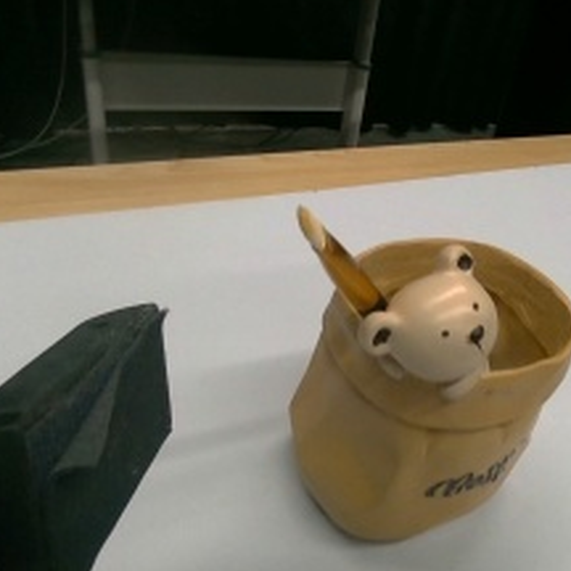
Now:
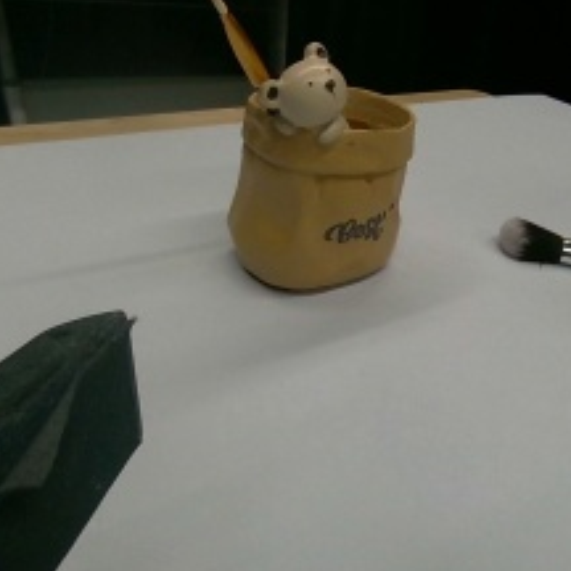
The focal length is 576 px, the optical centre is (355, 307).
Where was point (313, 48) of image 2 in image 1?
[452, 257]
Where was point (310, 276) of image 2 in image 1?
[397, 530]
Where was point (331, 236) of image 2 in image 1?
[435, 492]
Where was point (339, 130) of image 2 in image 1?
[474, 380]
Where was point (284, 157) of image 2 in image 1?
[385, 397]
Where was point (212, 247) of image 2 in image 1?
[268, 428]
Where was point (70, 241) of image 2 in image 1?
hidden
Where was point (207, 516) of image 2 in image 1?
out of view
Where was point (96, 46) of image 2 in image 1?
[180, 20]
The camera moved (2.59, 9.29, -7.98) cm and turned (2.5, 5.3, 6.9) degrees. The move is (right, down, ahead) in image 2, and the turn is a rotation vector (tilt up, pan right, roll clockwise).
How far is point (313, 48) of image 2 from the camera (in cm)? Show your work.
Match in image 1: (452, 257)
Lens distortion: small
Corrected for the turn = (452, 257) rotated by (-2.5, -5.3, -6.9) degrees = (393, 275)
Disparity in y = 275 − 48 = 227 px
Pixels from centre = 275 − 307 = -32 px
Depth = (focal length × move down − pixels from centre × move ahead) ÷ disparity = (576 × 9.29 − (-32) × (-7.98)) ÷ 227 = (5351.04 − 255.36) ÷ 227 = 5095.68 ÷ 227 = 22.4 cm
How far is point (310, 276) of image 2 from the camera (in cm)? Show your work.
Match in image 1: (397, 530)
Lens distortion: small
Corrected for the turn = (397, 530) rotated by (-2.5, -5.3, -6.9) degrees = (372, 555)
Disparity in y = 555 − 276 = 279 px
Pixels from centre = 555 − 307 = 248 px
Depth = (focal length × move down − pixels from centre × move ahead) ÷ disparity = (576 × 9.29 − 248 × (-7.98)) ÷ 279 = (5351.04 − (-1979.04)) ÷ 279 = 7330.08 ÷ 279 = 26.3 cm
